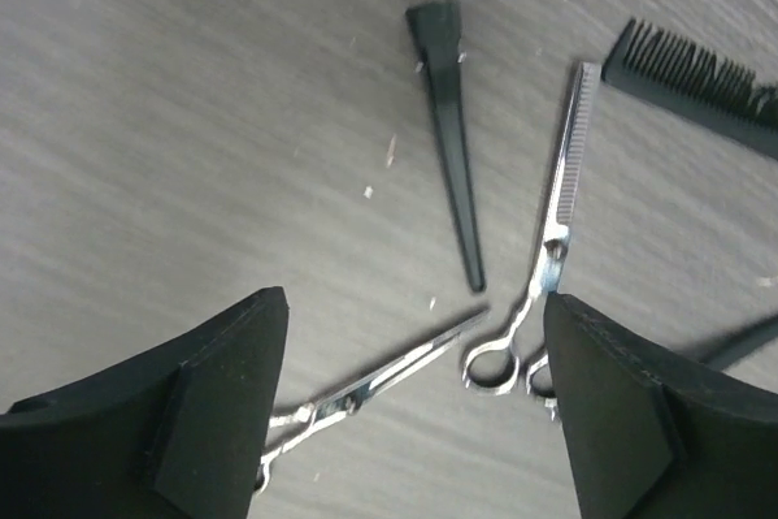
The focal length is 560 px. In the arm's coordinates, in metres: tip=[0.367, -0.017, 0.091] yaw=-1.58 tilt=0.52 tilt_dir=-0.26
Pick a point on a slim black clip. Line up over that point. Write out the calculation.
Slim black clip: pixel (433, 17)
Going straight down, the gripper lands at: (387, 214)
Gap right in the image ≈ 0.016 m
Gap up in the image ≈ 0.071 m
Image right, in the arm's axes = (cos(yaw), sin(yaw)) = (cos(-1.58), sin(-1.58)) = (-0.009, -1.000)
Image up, in the arm's axes = (-sin(yaw), cos(yaw)) = (1.000, -0.009)
Move = gap right * image right + gap up * image up = 0.016 * (-0.009, -1.000) + 0.071 * (1.000, -0.009) = (0.071, -0.017) m
Target = tip + move = (0.367, -0.017) + (0.071, -0.017) = (0.438, -0.034) m
Distance to move = sqrt(0.071^2 + (-0.017)^2) = 0.073 m
Lined up already (within 0.02 m)? 0.073 >= 0.02, so no
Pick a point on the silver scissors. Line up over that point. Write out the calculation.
Silver scissors: pixel (498, 385)
Going straight down, the gripper lands at: (387, 214)
Gap right in the image ≈ 0.049 m
Gap up in the image ≈ -0.085 m
Image right, in the arm's axes = (cos(yaw), sin(yaw)) = (cos(-1.58), sin(-1.58)) = (-0.009, -1.000)
Image up, in the arm's axes = (-sin(yaw), cos(yaw)) = (1.000, -0.009)
Move = gap right * image right + gap up * image up = 0.049 * (-0.009, -1.000) + (-0.085) * (1.000, -0.009) = (-0.085, -0.048) m
Target = tip + move = (0.367, -0.017) + (-0.085, -0.048) = (0.282, -0.065) m
Distance to move = sqrt((-0.085)^2 + (-0.048)^2) = 0.098 m
Lined up already (within 0.02 m)? 0.098 >= 0.02, so no
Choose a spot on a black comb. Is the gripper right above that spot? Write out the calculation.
Black comb: pixel (663, 69)
Going straight down, the gripper lands at: (387, 214)
Gap right in the image ≈ 0.103 m
Gap up in the image ≈ 0.054 m
Image right, in the arm's axes = (cos(yaw), sin(yaw)) = (cos(-1.58), sin(-1.58)) = (-0.009, -1.000)
Image up, in the arm's axes = (-sin(yaw), cos(yaw)) = (1.000, -0.009)
Move = gap right * image right + gap up * image up = 0.103 * (-0.009, -1.000) + 0.054 * (1.000, -0.009) = (0.053, -0.103) m
Target = tip + move = (0.367, -0.017) + (0.053, -0.103) = (0.420, -0.120) m
Distance to move = sqrt(0.053^2 + (-0.103)^2) = 0.116 m
Lined up (within 0.02 m)? 0.116 >= 0.02, so no
